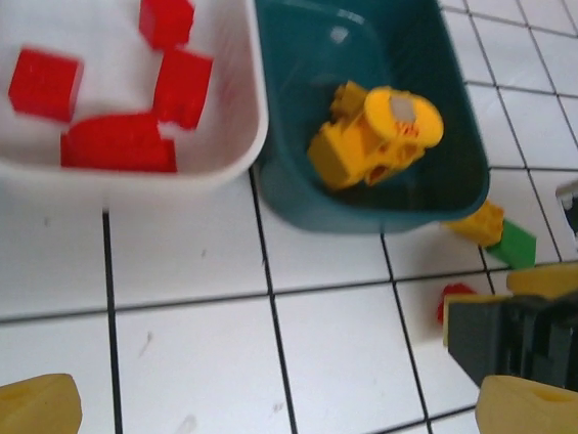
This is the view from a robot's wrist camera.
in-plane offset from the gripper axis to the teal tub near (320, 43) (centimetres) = 4.0 right, 7.6 up
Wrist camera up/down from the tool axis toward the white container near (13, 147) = up
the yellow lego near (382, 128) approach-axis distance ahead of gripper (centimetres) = 19.9
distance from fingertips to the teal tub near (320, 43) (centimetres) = 34.2
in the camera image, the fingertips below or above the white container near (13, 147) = below
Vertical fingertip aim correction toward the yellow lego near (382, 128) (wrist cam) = up
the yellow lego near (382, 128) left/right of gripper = right
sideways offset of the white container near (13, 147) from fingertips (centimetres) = 15.6 left
